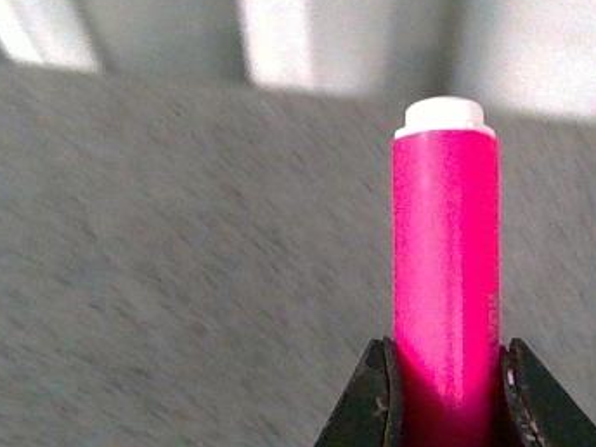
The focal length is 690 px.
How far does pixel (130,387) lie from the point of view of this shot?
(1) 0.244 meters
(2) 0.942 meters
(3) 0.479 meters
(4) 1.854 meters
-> 1
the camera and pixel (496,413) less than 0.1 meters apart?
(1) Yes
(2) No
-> 1
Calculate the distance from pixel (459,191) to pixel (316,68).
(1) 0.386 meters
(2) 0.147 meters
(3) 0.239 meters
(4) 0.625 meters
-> 3
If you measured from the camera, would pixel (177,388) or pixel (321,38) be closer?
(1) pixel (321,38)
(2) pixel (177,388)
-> 2
